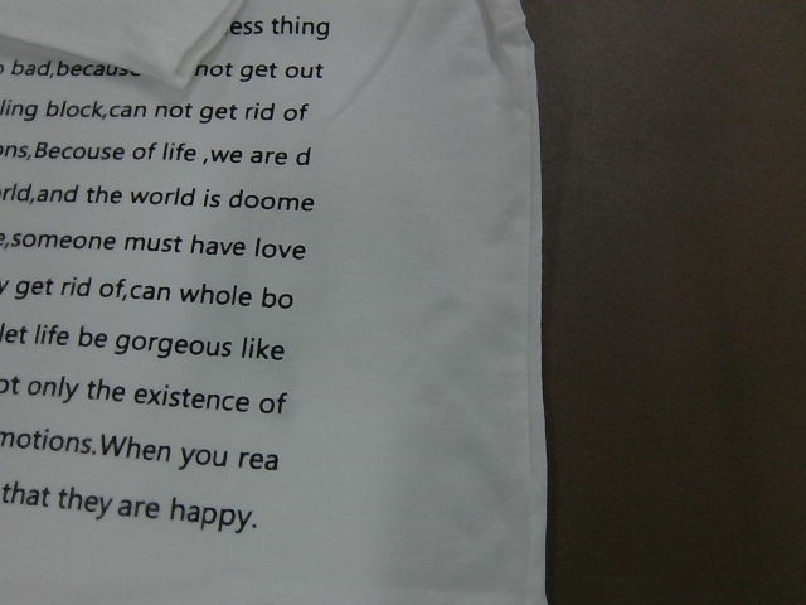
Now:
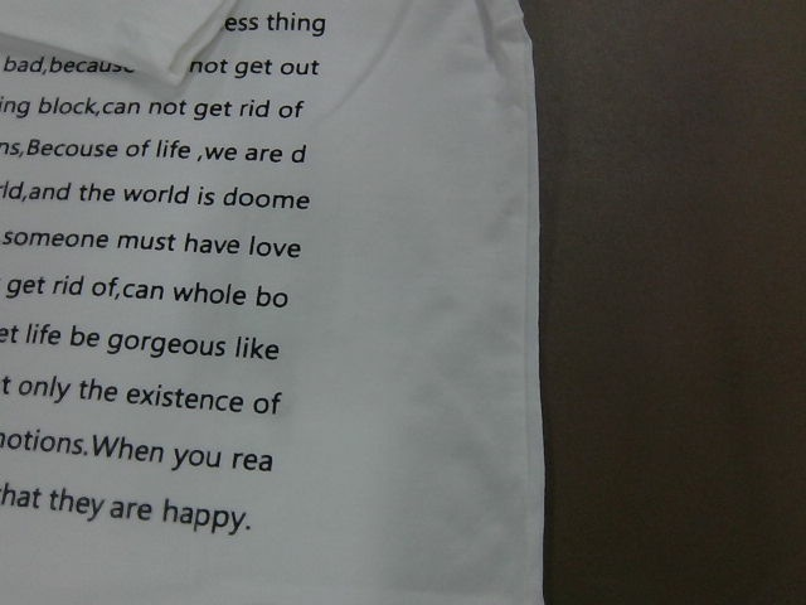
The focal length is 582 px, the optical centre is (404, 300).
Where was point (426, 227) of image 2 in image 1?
[429, 229]
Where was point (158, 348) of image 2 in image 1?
[165, 349]
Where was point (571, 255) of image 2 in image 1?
[573, 256]
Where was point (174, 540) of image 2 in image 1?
[181, 538]
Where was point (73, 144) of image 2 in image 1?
[80, 147]
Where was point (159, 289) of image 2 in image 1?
[166, 290]
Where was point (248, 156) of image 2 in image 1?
[253, 159]
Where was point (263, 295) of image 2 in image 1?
[269, 296]
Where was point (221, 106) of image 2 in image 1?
[226, 109]
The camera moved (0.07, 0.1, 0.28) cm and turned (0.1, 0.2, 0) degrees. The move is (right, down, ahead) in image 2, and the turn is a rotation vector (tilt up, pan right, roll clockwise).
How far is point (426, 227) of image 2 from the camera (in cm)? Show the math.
Match in image 1: (429, 229)
Lens distortion: small
Without the rotation = (429, 229) rotated by (-0.1, -0.2, 0) degrees = (427, 230)
Disparity in y = 230 - 227 = 3 px, too small to triangulate
Depth ≈ 25.0 cm
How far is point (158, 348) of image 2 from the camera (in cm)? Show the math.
Match in image 1: (165, 349)
Lens distortion: small
Without the rotation = (165, 349) rotated by (-0.1, -0.2, 0) degrees = (163, 350)
Disparity in x = 163 - 158 = 5 px, too small to triangulate
Depth ≈ 24.7 cm
